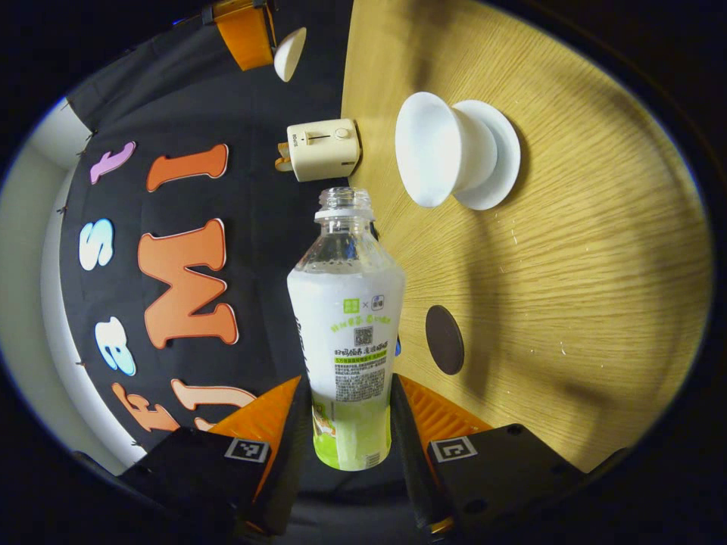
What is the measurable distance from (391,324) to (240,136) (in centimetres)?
69.8

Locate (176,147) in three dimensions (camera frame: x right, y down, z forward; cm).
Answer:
(-53.7, -42.7, 45.7)

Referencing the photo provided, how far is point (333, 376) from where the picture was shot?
0.099 metres

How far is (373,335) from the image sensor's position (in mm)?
97

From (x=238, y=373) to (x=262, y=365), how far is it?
67 mm

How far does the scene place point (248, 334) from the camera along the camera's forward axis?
19.09 inches

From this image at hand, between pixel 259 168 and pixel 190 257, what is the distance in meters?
0.324

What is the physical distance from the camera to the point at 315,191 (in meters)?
0.605

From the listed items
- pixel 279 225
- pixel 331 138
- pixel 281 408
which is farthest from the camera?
pixel 279 225

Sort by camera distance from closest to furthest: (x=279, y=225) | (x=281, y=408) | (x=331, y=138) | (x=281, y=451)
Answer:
(x=281, y=451)
(x=281, y=408)
(x=331, y=138)
(x=279, y=225)

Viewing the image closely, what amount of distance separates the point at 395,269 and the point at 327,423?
0.099 m

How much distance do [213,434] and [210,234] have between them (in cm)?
56.6

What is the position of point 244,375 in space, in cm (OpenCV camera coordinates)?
(-27.0, 27.0, 46.4)

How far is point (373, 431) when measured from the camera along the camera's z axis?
0.355 feet

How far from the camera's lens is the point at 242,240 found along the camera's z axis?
1.707 feet

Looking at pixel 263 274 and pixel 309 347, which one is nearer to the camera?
pixel 309 347

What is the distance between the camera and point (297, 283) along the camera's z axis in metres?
0.095

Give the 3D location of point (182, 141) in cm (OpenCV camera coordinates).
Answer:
(-51.7, -44.3, 45.9)

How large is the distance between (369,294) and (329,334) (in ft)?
0.084

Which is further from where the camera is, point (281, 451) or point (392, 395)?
point (392, 395)

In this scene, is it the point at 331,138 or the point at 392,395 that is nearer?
the point at 392,395

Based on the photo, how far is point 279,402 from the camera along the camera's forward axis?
100mm

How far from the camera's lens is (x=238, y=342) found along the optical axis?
0.475 metres
